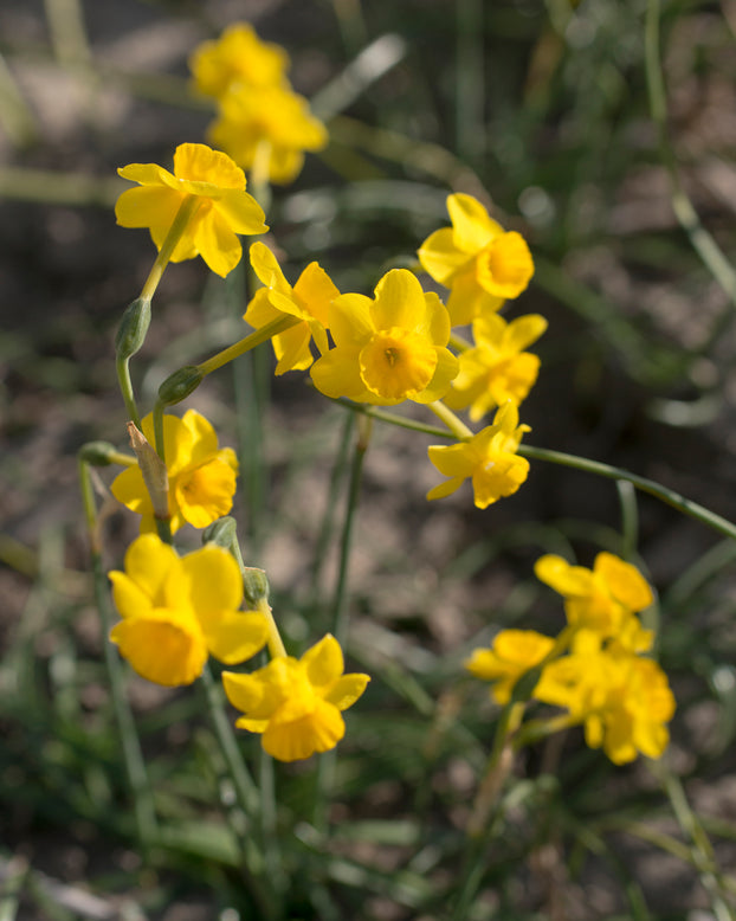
Q1. Would the orange center of flower seen at (x=398, y=364) go between two walls 3 centimeters apart? Return a boolean.
A1. true

Q2. the daffodil bunch on stem seen at (x=587, y=662), width
Use centimeters.
A2. Somewhere near 3.9 centimeters.

Q3. From where the camera stands, is the green stem seen at (x=342, y=605) or the orange center of flower seen at (x=398, y=364) closer?
A3. Closer: the orange center of flower

Q4. Compute the depth of the daffodil bunch on stem seen at (x=587, y=662) in camera coordinates. Use centimeters.
A4. Somewhere near 27.5 centimeters.

